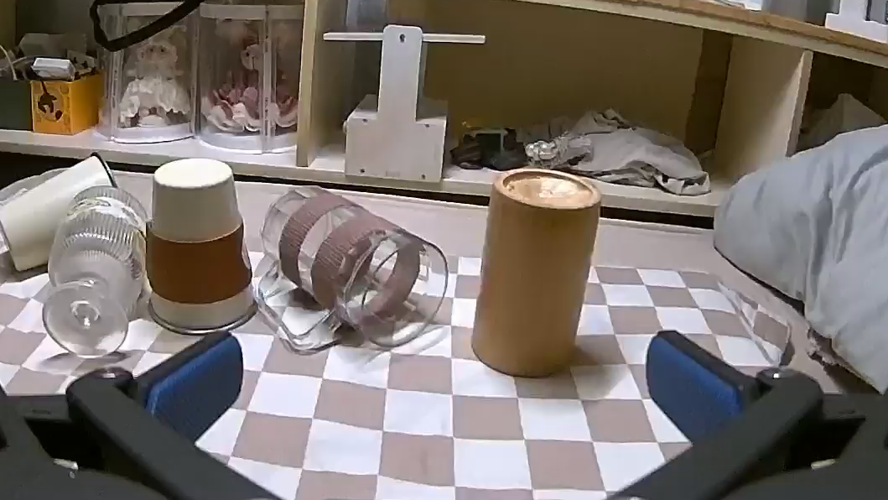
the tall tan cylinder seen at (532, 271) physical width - 6.7 centimetres
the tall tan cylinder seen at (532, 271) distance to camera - 36.9 centimetres
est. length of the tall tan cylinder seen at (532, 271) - 13.5 centimetres
